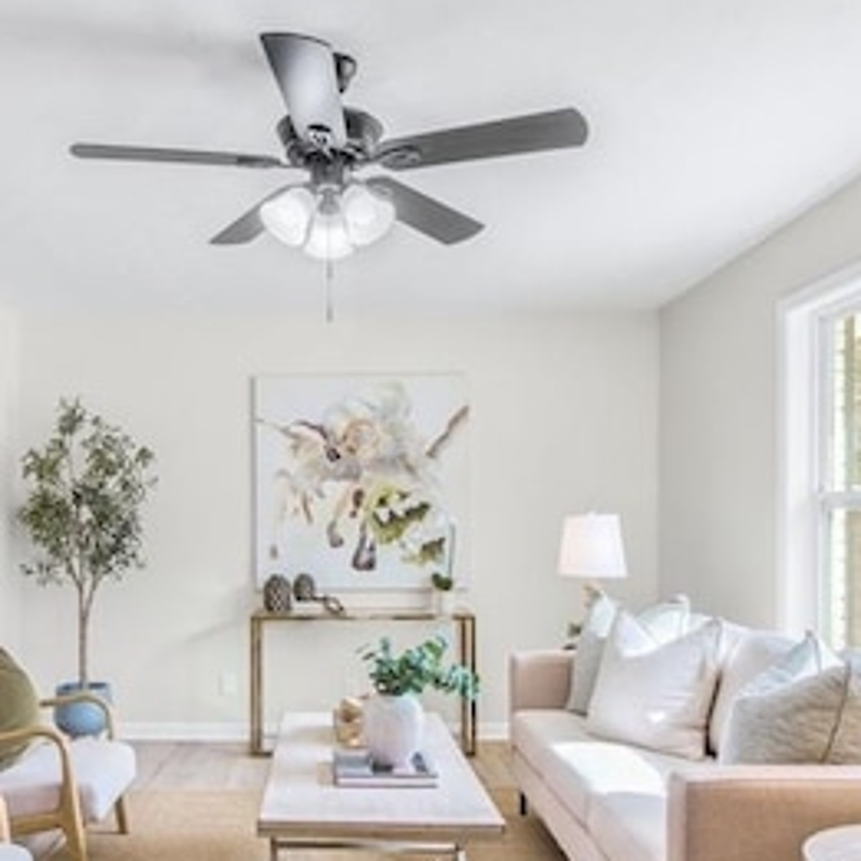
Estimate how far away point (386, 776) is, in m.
2.854
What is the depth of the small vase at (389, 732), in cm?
289.8
